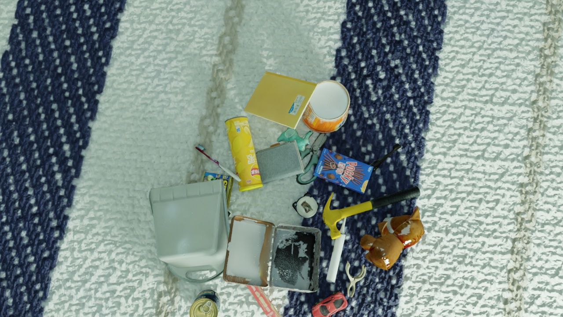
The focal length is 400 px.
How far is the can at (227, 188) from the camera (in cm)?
117.7
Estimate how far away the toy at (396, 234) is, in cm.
115.6
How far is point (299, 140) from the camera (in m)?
1.195
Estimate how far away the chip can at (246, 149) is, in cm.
118.4
